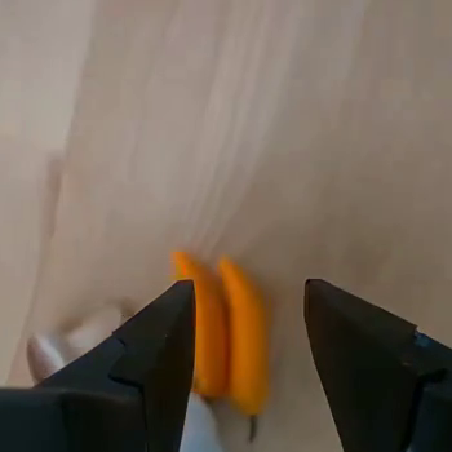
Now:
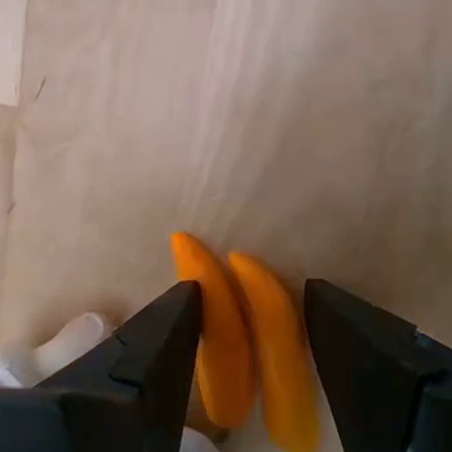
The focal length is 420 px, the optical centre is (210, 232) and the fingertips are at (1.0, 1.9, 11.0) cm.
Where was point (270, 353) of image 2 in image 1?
[241, 336]
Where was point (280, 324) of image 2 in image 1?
[251, 312]
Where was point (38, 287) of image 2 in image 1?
[66, 288]
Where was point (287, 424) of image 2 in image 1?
[245, 386]
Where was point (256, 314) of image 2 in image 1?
[234, 304]
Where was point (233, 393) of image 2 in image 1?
[214, 367]
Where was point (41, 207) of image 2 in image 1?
[75, 230]
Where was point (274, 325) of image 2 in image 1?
[247, 312]
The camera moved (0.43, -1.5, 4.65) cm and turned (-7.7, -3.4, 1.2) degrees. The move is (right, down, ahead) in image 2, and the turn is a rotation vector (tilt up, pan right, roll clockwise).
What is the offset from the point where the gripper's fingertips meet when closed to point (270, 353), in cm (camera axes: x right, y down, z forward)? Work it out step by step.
Same point in image 1: (241, 336)
Lens distortion: small
Without the rotation = (241, 336) rotated by (7.7, 3.4, -1.2) degrees = (267, 277)
Shift in y = 277 - 353 = -76 px
Pixels from centre = 277 - 232 = 45 px
Depth = (focal length × move down - pixels from centre × move ahead) / shift = (420 × (-1.5) - 45 × 4.65) / (-76) = (-630 - 209.25) / (-76) = -839.25 / (-76) = 11.0 cm
Right of the camera = (x - centre x) × depth / focal length = (270 - 210) × 11.0 / 420 = 1.6 cm
Down from the camera = (y - centre y) × depth / focal length = (353 - 232) × 11.0 / 420 = 3.2 cm
From the fingertips = (right, down, depth) - fingertips = (1.6, 3.2, 11.0) - (1.0, 1.9, 11.0) = (0.6, 1.3, 0.0) cm
Would closing now pinch that exact spot? maybe
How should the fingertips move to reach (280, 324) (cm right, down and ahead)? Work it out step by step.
Same point in image 1: (251, 312)
Lens distortion: small
Without the rotation = (251, 312) rotated by (7.7, 3.4, -1.2) degrees = (277, 254)
Shift in y = 254 - 324 = -70 px
Pixels from centre = 254 - 232 = 22 px
Depth = (focal length × move down - pixels from centre × move ahead) / shift = (420 × (-1.5) - 22 × 4.65) / (-70) = (-630 - 102.3) / (-70) = -732.3 / (-70) = 10.5 cm
Right of the camera = (x - centre x) × depth / focal length = (280 - 210) × 10.5 / 420 = 1.8 cm
Down from the camera = (y - centre y) × depth / focal length = (324 - 232) × 10.5 / 420 = 2.3 cm
From the fingertips = (right, down, depth) - fingertips = (1.8, 2.3, 10.5) - (1.0, 1.9, 11.0) = (0.8, 0.4, -0.5) cm
Would closing now pinch that exact spot? yes
